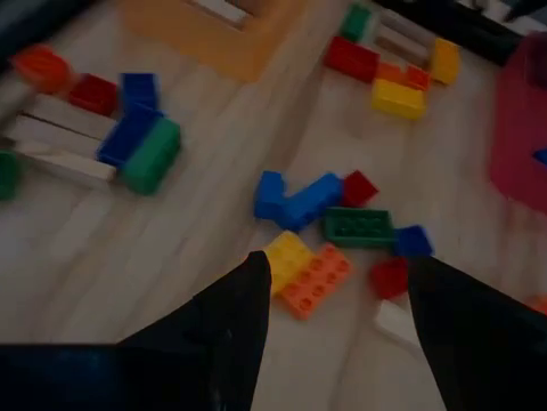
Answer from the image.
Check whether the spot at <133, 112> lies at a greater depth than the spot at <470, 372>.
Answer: yes
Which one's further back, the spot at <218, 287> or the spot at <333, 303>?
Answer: spot at <333, 303>
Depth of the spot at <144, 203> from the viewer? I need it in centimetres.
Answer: 33.5
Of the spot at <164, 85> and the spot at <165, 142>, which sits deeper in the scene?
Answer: spot at <164, 85>
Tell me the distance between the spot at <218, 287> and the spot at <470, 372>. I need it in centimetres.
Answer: 5.6
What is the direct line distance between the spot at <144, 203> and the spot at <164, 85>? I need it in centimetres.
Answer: 14.0
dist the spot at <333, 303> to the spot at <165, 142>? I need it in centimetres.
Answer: 20.3
